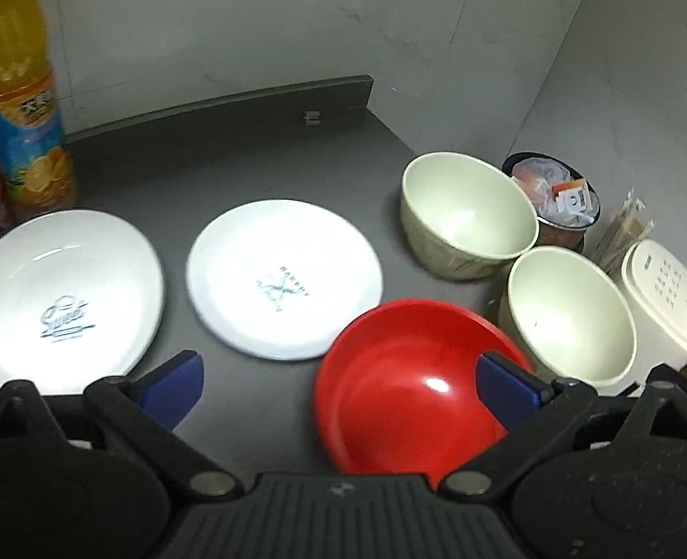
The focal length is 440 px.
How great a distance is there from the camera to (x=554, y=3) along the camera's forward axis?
2.187ft

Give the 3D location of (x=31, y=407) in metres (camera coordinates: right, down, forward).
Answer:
(-0.066, 0.029, 0.073)

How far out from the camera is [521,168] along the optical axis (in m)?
0.819

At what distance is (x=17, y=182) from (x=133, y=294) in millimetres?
168

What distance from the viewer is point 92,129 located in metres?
0.420

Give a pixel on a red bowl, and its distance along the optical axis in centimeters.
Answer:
(392, 387), 33.5 centimeters

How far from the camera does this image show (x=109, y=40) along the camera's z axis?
0.354 metres

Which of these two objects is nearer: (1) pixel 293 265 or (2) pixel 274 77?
(1) pixel 293 265

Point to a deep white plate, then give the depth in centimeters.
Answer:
[60,300], 33.6 centimeters

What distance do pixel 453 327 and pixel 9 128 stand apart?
408mm

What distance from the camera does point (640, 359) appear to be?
0.528 meters

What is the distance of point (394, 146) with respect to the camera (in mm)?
569

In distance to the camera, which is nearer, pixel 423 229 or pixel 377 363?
pixel 377 363

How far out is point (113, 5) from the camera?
327 mm

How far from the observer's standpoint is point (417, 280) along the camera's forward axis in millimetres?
435

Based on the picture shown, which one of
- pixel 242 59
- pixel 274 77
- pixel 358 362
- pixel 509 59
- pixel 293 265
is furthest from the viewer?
pixel 509 59

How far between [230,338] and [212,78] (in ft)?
1.041

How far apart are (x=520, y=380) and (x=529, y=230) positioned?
34.4 centimetres

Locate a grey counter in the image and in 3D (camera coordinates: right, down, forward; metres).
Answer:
(252, 164), at (-0.107, -0.134, 0.493)

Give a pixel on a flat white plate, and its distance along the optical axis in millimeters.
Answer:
(283, 278), 401 millimeters

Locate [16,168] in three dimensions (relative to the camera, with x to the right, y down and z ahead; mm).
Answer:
(-302, -96, 312)

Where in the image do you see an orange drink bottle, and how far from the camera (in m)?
[15, 93], 0.263 m
